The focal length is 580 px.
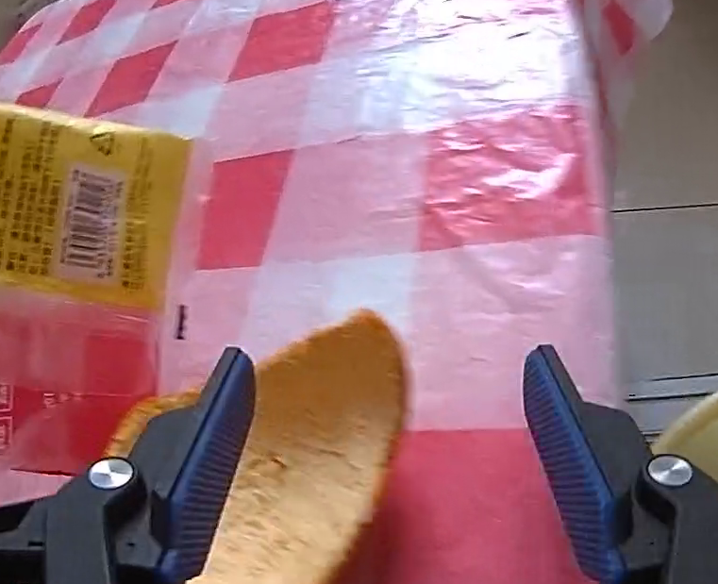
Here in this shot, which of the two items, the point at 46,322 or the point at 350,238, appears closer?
the point at 46,322

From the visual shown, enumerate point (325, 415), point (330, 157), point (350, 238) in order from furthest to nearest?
point (330, 157) > point (350, 238) > point (325, 415)

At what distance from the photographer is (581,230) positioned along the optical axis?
0.529 ft

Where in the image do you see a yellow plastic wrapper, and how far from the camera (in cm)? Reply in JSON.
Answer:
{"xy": [9, 190], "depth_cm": 13.6}

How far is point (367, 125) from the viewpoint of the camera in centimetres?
22.0

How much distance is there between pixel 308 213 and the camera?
0.21m

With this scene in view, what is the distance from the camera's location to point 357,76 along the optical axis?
24.0cm

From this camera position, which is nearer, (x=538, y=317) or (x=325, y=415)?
(x=325, y=415)

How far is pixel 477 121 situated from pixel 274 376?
0.401 feet

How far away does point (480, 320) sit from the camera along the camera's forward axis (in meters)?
0.16

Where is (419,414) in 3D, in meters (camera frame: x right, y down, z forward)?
(0.016, 0.033, 0.151)

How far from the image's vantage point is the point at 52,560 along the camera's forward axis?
6.2cm

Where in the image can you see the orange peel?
(292, 492)

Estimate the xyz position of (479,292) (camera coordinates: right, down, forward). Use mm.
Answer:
(34, 1, 164)

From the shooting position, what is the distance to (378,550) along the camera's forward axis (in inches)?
5.27

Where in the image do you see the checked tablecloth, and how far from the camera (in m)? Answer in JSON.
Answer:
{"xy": [370, 95], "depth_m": 0.229}

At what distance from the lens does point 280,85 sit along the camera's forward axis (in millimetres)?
257

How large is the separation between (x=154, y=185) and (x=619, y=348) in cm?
13.8

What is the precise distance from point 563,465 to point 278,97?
21.1 centimetres
